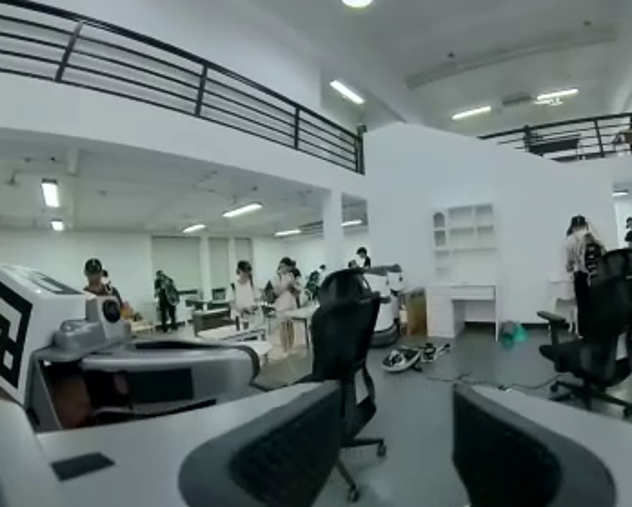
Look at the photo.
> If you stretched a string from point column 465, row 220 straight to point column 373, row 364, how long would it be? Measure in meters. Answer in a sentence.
Point column 465, row 220 and point column 373, row 364 sit about 2.368 meters from each other.
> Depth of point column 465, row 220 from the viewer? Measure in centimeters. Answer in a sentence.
In this image, the depth of point column 465, row 220 is roughly 348.9 centimeters.
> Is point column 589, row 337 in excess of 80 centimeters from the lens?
yes
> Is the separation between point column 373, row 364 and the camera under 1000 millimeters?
no
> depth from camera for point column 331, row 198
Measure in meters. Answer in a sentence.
Point column 331, row 198 is at a depth of 4.272 meters.
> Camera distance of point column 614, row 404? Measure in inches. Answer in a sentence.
The camera sees point column 614, row 404 at a depth of 37.0 inches.
